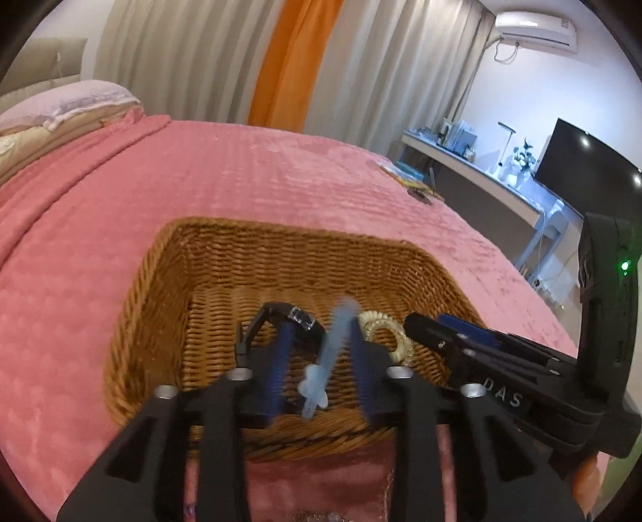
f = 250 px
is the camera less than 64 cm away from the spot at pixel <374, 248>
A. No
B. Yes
B.
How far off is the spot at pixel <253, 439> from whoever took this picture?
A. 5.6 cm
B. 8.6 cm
B.
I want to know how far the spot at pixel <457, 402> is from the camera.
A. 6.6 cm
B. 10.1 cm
A.
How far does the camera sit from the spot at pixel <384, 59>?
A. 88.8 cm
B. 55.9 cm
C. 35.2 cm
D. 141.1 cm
D.
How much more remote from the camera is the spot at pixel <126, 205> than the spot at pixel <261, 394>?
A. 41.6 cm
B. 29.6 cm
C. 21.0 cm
C.
